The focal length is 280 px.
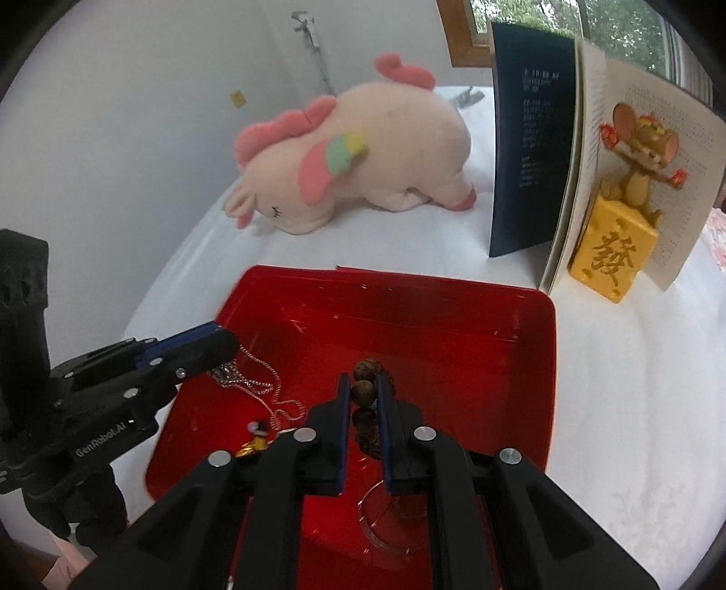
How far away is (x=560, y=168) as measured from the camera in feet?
0.545

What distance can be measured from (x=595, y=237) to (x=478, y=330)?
13.5cm

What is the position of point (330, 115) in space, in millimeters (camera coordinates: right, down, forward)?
(-34, -205, 242)

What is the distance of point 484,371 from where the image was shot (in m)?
0.192

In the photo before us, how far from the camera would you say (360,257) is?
30.1 centimetres

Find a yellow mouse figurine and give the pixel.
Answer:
(621,227)

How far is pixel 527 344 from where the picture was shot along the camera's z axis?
16.7cm

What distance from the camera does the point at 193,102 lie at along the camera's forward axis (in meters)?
0.810

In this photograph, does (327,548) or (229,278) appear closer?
(327,548)

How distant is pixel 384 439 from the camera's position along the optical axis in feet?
0.260

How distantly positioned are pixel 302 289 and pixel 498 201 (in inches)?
7.24

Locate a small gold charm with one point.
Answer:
[250,445]

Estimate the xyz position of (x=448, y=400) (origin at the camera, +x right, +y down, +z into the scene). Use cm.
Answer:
(6.3, 6.6, 18.9)

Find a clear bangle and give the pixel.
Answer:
(390, 513)

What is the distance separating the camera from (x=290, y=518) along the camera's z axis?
0.157 feet

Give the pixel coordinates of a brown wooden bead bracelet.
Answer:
(365, 390)

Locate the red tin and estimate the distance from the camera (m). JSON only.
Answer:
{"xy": [453, 326], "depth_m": 0.209}

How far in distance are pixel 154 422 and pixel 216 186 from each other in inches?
52.92

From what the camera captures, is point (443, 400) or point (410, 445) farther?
point (443, 400)

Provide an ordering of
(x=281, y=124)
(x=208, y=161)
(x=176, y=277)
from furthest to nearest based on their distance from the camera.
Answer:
(x=208, y=161), (x=176, y=277), (x=281, y=124)

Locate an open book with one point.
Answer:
(567, 149)

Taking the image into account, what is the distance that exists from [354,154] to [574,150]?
0.620 ft

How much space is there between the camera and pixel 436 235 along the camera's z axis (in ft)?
0.944
